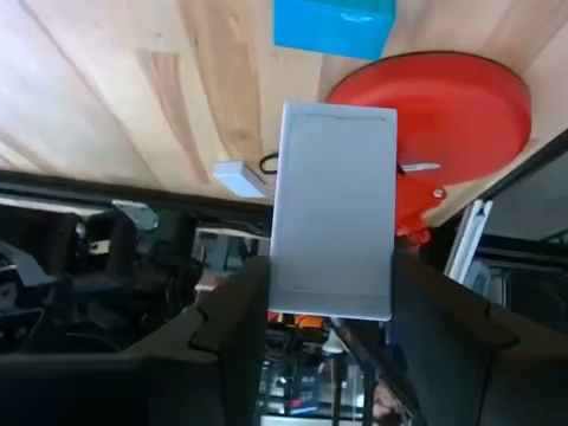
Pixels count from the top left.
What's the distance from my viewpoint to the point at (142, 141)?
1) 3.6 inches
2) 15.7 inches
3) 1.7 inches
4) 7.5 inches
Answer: 2
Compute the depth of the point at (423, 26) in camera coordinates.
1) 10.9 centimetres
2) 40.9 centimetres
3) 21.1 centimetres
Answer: 3
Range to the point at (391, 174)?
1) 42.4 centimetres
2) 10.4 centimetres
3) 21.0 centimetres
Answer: 2
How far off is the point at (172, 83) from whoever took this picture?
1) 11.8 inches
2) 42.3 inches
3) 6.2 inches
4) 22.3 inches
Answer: 1
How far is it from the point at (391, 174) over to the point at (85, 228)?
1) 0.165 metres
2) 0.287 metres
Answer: 2
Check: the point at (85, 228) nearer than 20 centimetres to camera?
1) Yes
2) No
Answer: 2
